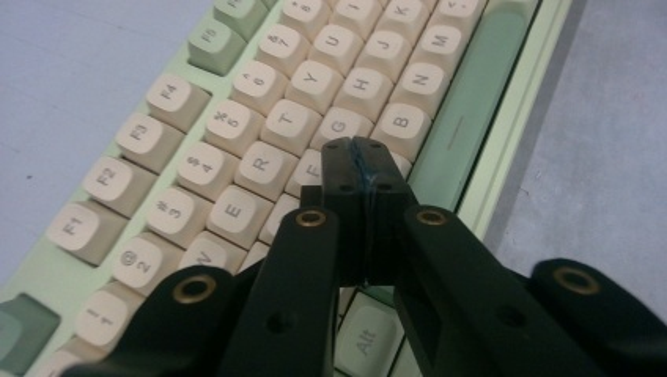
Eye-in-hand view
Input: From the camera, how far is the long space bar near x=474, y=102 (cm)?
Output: Roughly 11.7 centimetres.
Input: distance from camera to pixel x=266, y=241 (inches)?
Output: Roughly 4.4 inches.
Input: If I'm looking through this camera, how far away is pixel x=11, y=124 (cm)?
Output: Roughly 18.9 centimetres.
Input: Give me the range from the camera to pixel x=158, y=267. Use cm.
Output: Roughly 10.8 centimetres.
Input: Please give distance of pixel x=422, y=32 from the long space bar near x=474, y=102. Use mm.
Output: Roughly 40 millimetres.
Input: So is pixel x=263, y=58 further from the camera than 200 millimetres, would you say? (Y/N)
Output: N.
